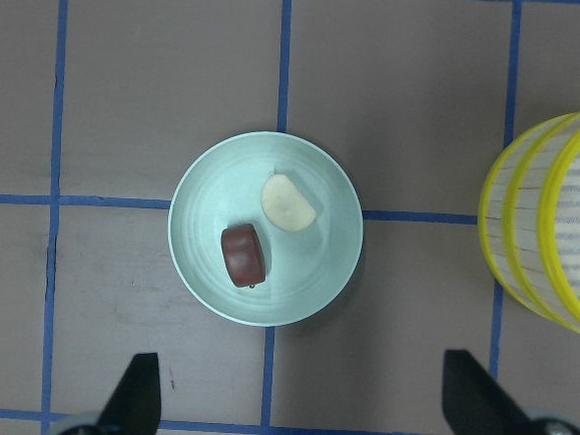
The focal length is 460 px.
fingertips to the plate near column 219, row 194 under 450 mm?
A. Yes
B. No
A

